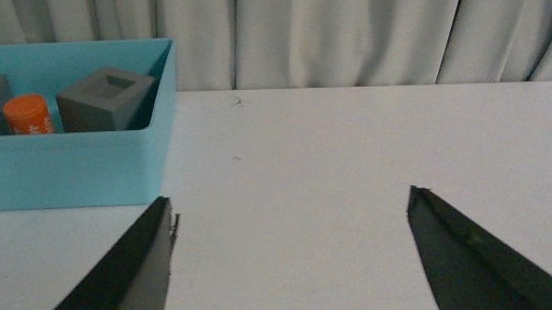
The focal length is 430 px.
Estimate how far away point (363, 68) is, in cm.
69.3
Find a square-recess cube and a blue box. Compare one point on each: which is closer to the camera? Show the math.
Square-recess cube: at (102, 102), depth ≈ 49.8 cm
Blue box: at (86, 172), depth ≈ 43.6 cm
Comparison: 43.6 < 49.8
Answer: blue box
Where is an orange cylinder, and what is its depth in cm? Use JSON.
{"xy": [27, 116], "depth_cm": 48.3}
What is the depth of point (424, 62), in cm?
66.9
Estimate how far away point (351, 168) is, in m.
0.524
